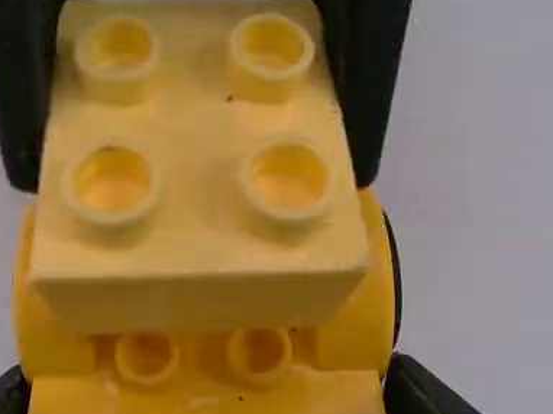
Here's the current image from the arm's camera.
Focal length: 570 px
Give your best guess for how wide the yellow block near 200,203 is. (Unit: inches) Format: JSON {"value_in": 1.3}
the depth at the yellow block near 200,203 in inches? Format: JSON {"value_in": 2.4}
